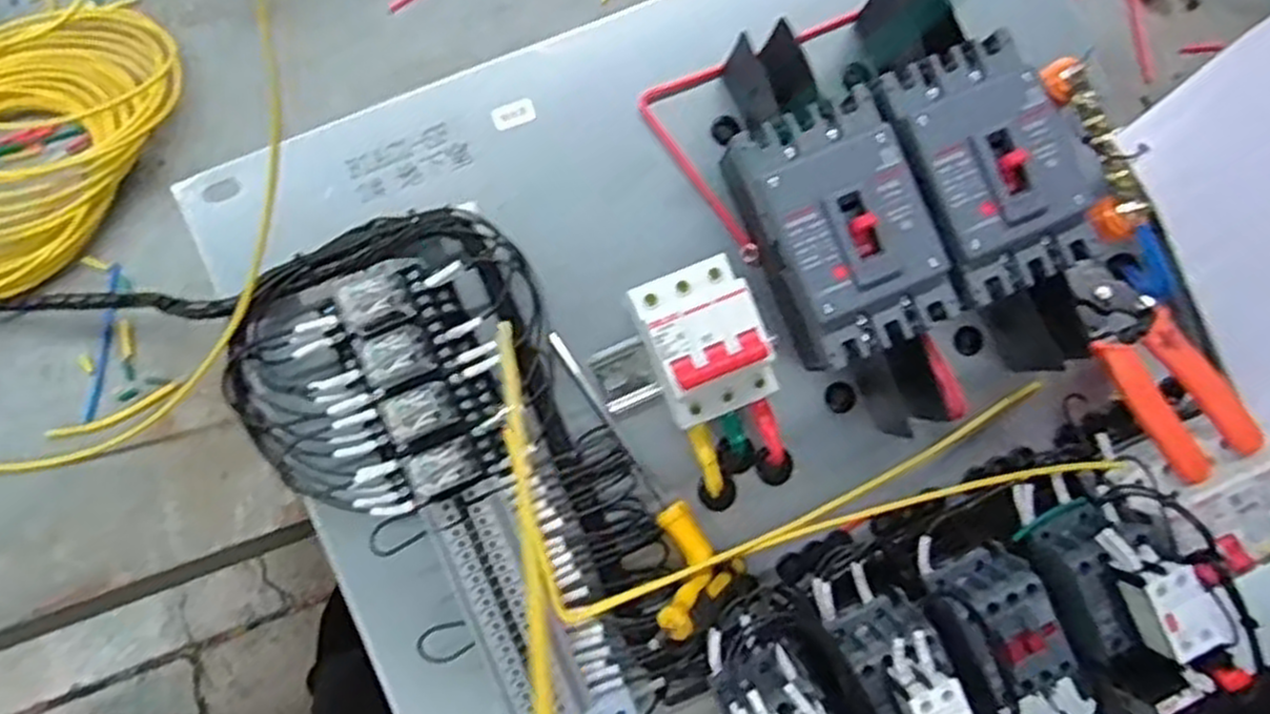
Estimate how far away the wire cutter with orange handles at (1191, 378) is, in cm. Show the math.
Endpoints: (1153, 307), (1255, 454)
Physical size ~ 9.9 cm
Size in the image = sqrt((1255 - 1153)**2 + (454 - 307)**2) = 179 px
Focal length ~ 820 px
Distance = focal length * physical size / size in the image = 820 * 9.9 / 179 = 45.4 cm
